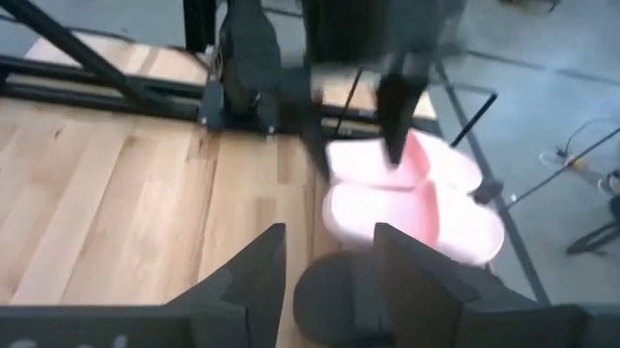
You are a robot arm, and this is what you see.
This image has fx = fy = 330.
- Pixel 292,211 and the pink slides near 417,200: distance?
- ~175 millimeters
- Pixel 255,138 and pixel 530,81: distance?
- ~3014 millimeters
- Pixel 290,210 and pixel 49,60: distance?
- ~462 millimeters
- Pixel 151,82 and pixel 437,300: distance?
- ~583 millimeters
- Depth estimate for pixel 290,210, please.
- ~478 millimeters
